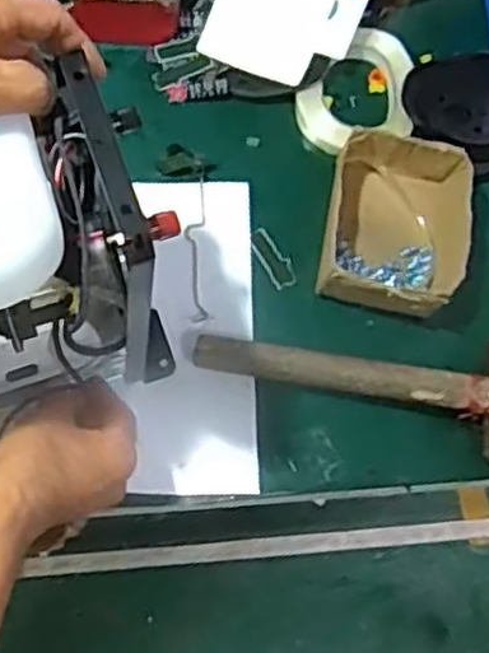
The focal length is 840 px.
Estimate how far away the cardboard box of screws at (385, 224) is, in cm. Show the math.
Edges: (414, 137), (385, 313)
Actual size ~ 14.7 cm
Apparent size = sqrt((414 - 385)**2 + (313 - 137)**2) = 178 px
Distance = focal length * actual size / apparent size = 840 * 14.7 / 178 = 69.4 cm
